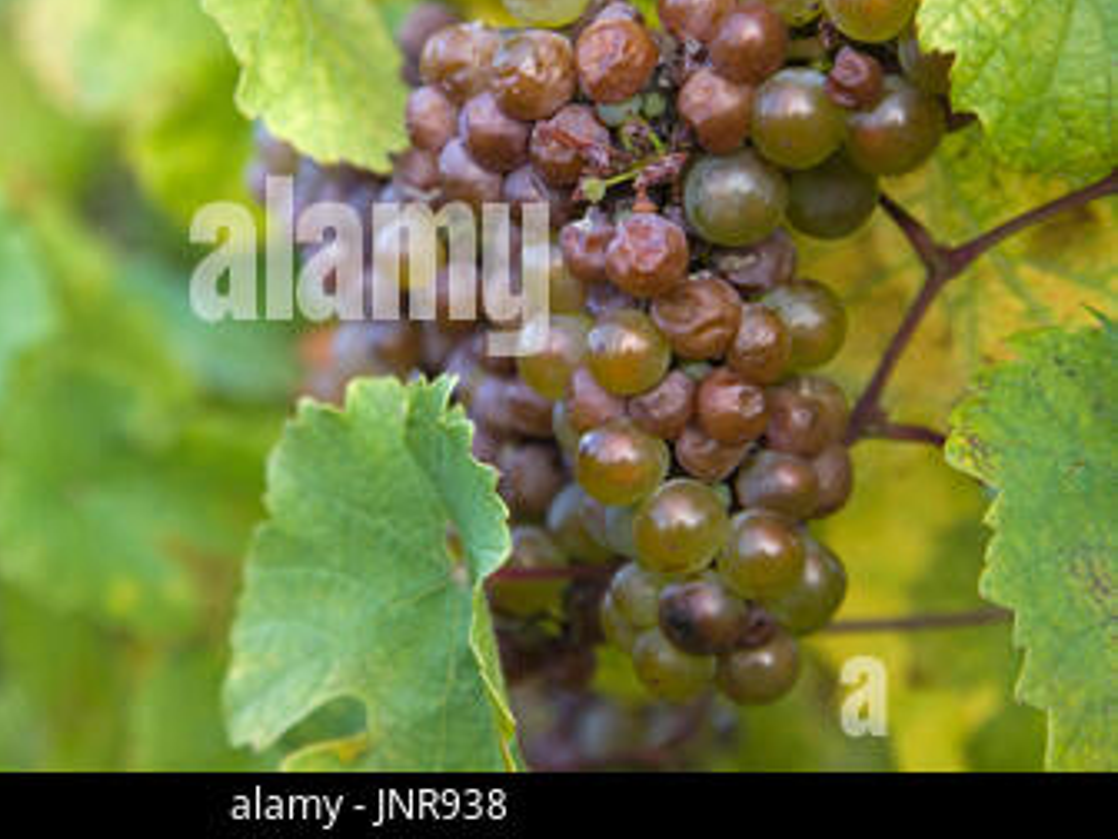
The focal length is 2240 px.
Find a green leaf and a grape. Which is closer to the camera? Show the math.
Green leaf: pixel (374, 587), depth ≈ 36.0 cm
Grape: pixel (733, 198), depth ≈ 31.7 cm
Compare the depths: 31.7 < 36.0
Closer: grape
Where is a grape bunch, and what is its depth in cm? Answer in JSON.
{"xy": [657, 287], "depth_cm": 31.9}
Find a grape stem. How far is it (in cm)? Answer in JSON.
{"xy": [920, 620], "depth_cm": 37.8}
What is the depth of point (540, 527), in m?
0.354
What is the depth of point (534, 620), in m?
0.364
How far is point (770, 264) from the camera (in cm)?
32.7
